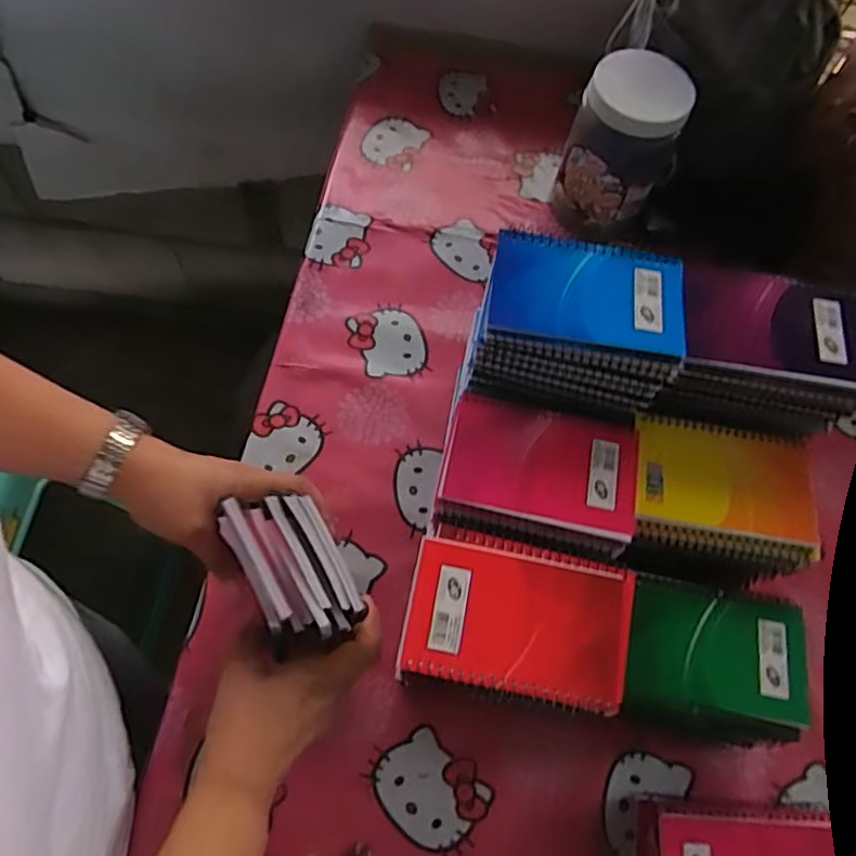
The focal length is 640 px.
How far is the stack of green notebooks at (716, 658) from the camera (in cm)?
49.4
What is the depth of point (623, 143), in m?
0.615
